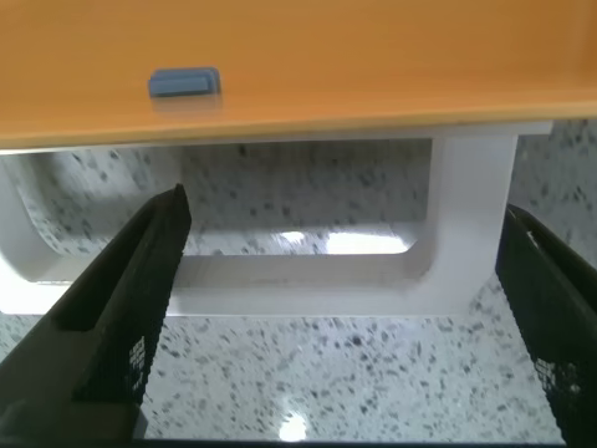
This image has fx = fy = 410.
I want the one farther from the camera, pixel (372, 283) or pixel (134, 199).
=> Pixel (134, 199).
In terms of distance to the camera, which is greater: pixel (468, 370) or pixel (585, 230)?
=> Pixel (468, 370).
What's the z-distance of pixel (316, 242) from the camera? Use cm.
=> About 13.8 cm.
